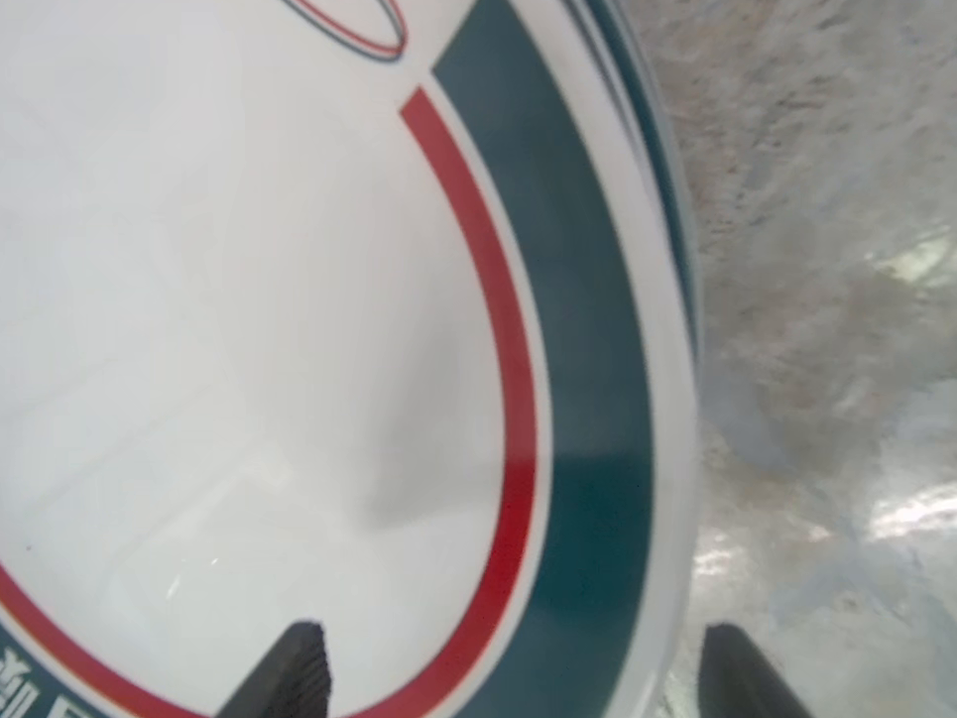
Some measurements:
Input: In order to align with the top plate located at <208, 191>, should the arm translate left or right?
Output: Looks like left.
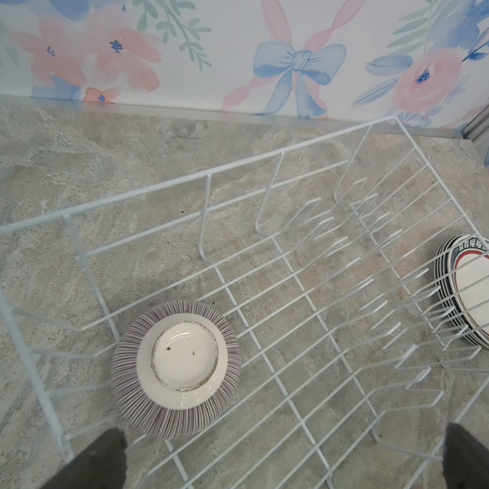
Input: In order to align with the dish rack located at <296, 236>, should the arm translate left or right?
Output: Looks like right.
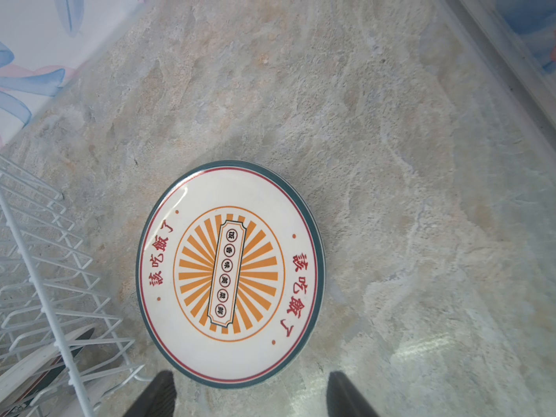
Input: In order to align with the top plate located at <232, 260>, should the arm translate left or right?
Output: Looks like left.
